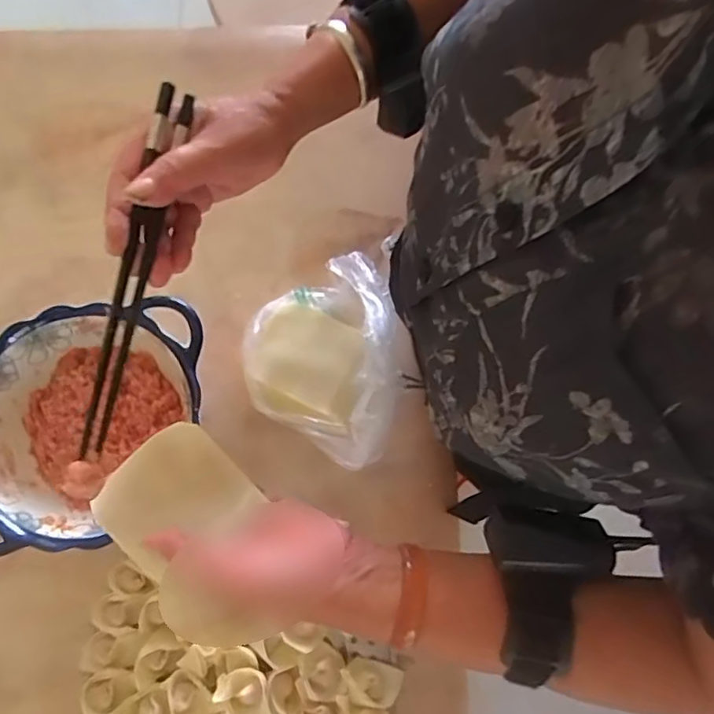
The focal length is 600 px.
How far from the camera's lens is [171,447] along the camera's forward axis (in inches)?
15.66

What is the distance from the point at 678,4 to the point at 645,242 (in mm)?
76

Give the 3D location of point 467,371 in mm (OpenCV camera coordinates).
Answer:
(58, 8, 317)

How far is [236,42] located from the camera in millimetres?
652

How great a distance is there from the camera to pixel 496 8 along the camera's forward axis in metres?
0.250

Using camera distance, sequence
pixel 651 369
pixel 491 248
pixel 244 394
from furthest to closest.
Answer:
pixel 244 394 > pixel 491 248 > pixel 651 369

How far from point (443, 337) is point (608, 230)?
0.127 meters

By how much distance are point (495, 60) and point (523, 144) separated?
0.117ft

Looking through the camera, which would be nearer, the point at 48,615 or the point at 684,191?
the point at 684,191

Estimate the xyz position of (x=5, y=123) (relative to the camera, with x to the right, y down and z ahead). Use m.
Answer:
(-0.358, -0.237, 0.614)

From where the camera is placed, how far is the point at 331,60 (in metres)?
0.396

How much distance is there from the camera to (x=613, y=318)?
0.748 ft

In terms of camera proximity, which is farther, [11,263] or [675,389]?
[11,263]

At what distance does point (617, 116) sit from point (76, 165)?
563 millimetres

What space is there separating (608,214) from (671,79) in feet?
0.157

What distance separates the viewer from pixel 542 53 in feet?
0.769

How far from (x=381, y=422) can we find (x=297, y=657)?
0.215 meters

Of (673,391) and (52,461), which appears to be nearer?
(673,391)

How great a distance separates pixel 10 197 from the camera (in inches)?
23.94

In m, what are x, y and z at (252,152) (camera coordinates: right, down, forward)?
(-0.065, -0.127, 0.375)

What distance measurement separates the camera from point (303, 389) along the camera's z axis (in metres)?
0.551

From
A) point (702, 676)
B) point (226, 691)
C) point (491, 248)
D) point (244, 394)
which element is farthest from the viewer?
point (244, 394)

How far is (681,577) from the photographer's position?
27.5 centimetres
